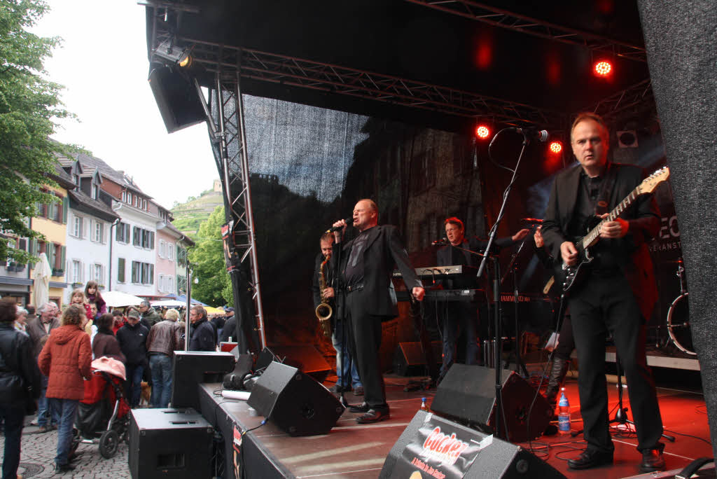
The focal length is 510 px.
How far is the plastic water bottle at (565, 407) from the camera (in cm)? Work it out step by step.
Opposite edges: (562, 387), (565, 433)
Actual size ≈ 32.6 cm
Size in the image = √((565 − 562)² + (433 − 387)²) = 46 px
Distance = focal length × actual size ÷ size in the image = 510 × 32.6 ÷ 46 = 361.4 cm
